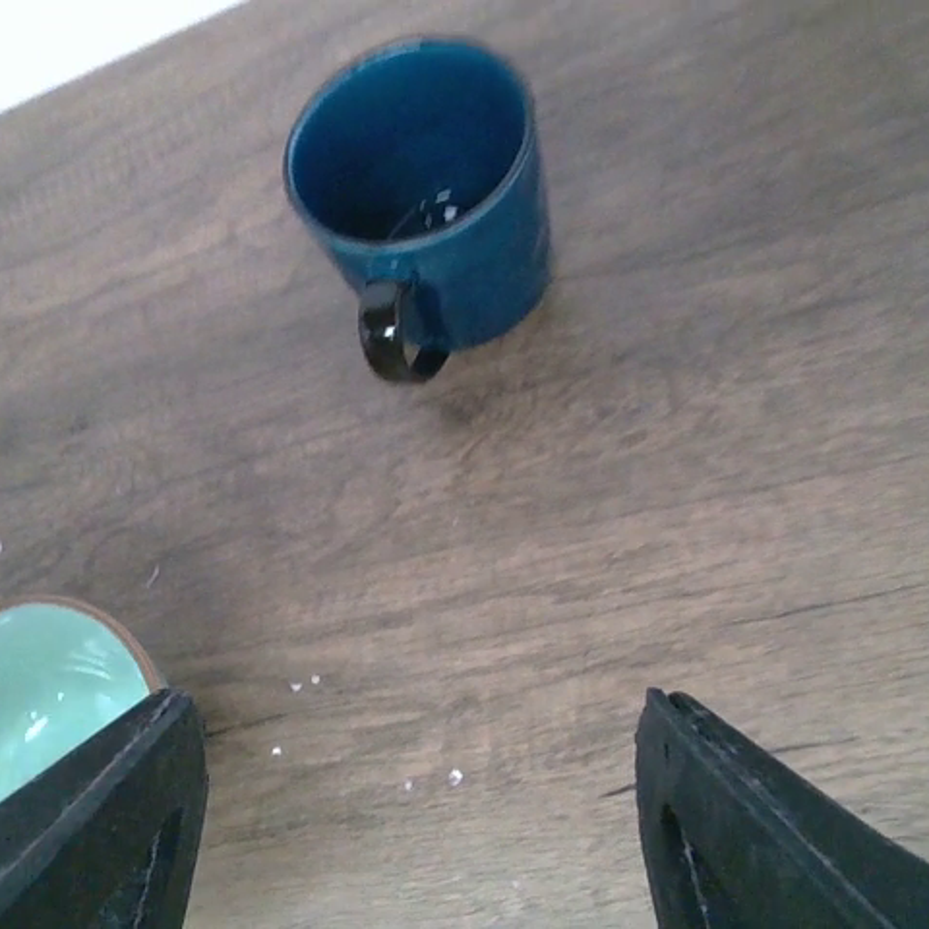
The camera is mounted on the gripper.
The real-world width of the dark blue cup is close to 7.6cm.
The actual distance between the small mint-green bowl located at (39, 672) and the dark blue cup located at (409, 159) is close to 24.9cm.
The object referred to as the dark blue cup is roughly 11.4cm long.
